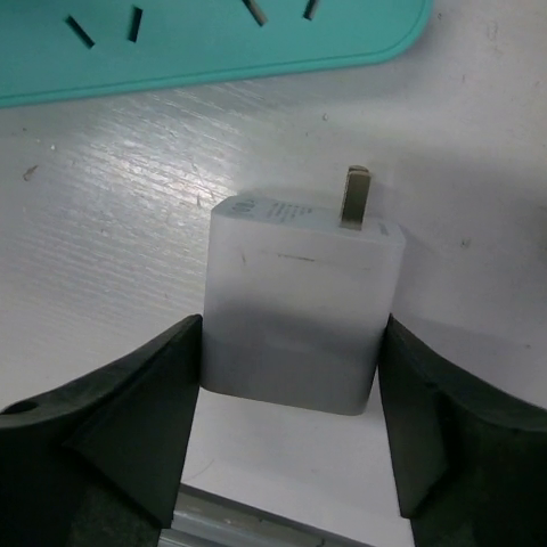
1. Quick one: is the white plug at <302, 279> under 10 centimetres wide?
Yes.
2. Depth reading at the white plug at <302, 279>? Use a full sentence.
The estimated depth of the white plug at <302, 279> from the camera is 12.2 centimetres.
